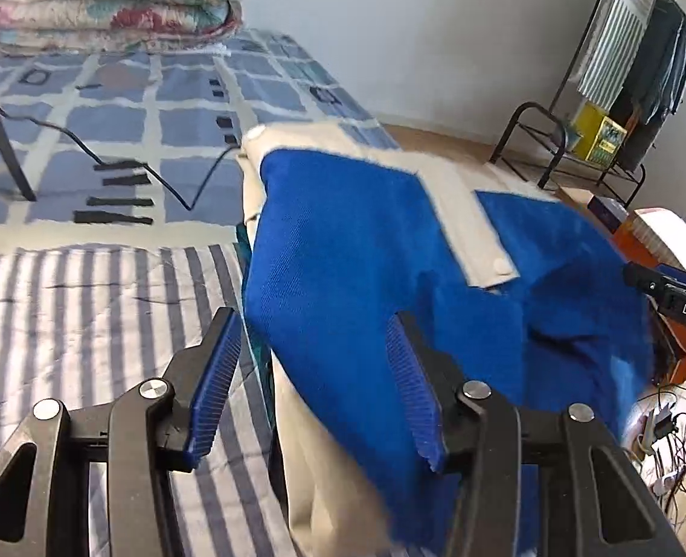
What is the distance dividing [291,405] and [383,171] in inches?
6.37

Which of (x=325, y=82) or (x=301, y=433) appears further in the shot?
(x=325, y=82)

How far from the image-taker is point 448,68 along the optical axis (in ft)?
4.817

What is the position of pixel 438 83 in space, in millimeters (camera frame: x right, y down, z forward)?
(463, -882, 1521)

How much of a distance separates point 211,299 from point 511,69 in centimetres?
194.7

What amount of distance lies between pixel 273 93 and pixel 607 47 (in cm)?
168.8

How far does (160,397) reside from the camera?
7.1cm

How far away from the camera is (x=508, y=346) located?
185 millimetres

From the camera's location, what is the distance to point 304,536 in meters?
0.125

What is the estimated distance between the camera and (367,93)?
1.447m

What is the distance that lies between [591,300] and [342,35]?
136.3 cm

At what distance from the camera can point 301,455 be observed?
0.429 ft

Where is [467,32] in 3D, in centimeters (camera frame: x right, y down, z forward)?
(59.0, -107.0, 134.6)

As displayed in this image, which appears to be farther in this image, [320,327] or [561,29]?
[561,29]

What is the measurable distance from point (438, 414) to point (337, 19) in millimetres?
1449

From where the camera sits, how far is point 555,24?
55.55 inches

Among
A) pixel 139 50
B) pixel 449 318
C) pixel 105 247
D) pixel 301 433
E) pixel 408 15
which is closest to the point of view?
pixel 301 433

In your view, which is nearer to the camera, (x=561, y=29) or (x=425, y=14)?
(x=425, y=14)

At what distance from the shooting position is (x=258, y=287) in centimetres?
14.4

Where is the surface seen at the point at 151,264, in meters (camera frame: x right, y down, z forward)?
(-0.154, -0.008, 0.274)

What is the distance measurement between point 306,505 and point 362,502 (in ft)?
0.074

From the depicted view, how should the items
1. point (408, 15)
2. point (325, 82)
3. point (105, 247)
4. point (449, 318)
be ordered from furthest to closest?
point (408, 15)
point (325, 82)
point (105, 247)
point (449, 318)

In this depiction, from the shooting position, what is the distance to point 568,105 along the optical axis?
1.592m
